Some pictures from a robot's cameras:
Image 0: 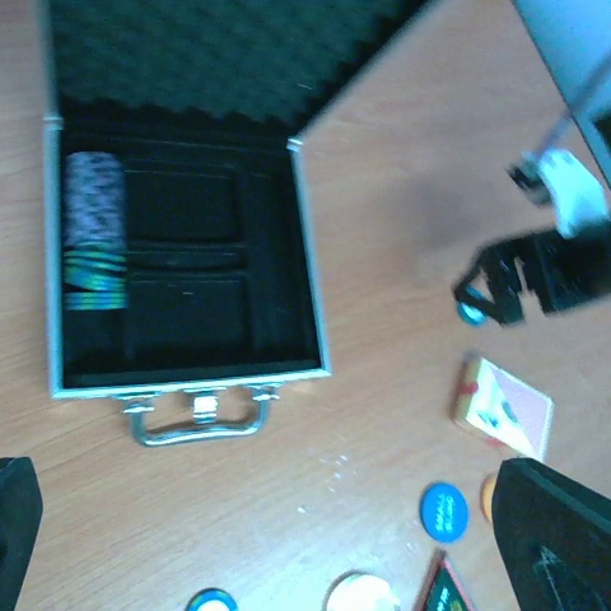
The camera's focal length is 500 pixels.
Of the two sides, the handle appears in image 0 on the left.
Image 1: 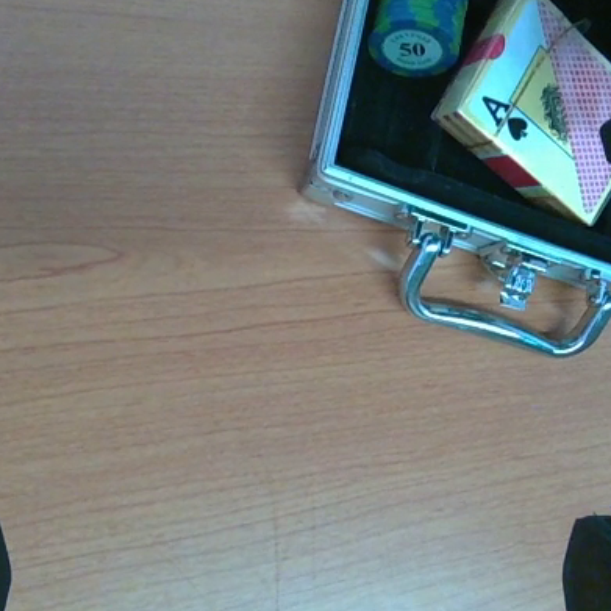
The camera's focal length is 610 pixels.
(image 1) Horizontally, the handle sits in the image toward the right.
